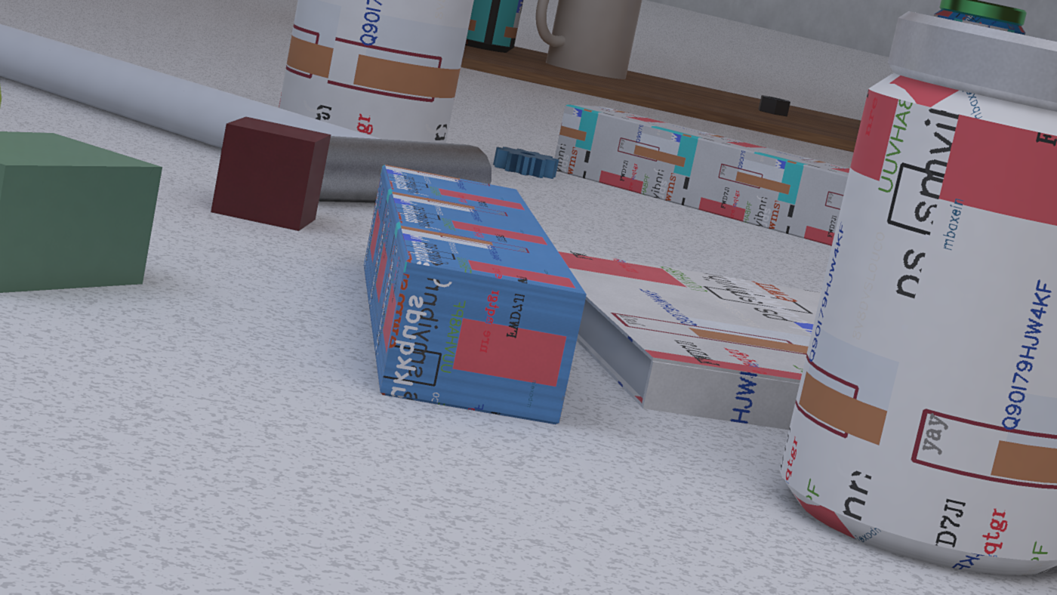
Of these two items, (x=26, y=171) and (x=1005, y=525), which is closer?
(x=1005, y=525)

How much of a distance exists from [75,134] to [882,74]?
2921 millimetres

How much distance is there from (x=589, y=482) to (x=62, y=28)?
933 millimetres

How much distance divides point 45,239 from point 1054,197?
27.3 cm

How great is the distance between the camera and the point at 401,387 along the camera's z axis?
51.5 centimetres

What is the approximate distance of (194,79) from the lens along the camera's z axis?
1173mm

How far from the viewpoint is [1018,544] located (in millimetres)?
459

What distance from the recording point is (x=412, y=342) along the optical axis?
1.683ft

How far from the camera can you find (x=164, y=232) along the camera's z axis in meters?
0.678

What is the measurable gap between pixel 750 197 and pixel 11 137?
1.713 ft

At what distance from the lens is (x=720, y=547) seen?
1.450ft

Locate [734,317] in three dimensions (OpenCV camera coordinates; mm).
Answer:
(67, 7, 652)

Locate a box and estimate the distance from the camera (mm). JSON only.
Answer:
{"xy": [703, 171], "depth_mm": 1043}

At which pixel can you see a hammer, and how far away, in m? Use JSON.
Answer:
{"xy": [219, 108], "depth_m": 0.891}

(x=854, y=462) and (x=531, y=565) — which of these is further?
(x=854, y=462)

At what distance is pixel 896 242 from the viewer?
18.01 inches

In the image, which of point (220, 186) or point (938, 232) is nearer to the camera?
point (938, 232)

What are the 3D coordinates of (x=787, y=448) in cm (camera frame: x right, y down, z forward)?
(6.4, 3.7, 49.3)

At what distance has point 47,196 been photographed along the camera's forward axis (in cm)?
54.7
